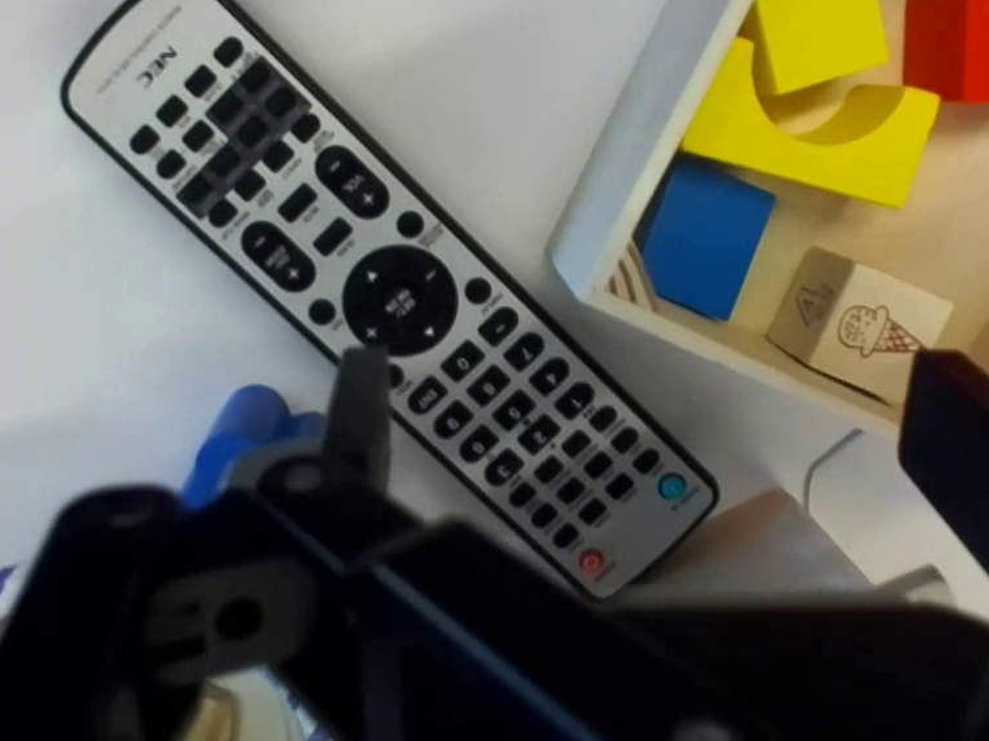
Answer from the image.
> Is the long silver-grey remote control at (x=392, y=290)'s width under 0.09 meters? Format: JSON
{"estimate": true}
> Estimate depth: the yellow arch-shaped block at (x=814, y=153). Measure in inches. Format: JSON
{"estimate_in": 9.4}
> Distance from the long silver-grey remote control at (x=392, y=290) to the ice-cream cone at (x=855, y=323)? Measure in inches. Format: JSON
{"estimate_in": 4.7}
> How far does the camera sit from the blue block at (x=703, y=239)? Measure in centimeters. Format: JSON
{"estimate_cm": 25.6}
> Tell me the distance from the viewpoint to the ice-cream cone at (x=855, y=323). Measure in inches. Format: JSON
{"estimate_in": 9.8}
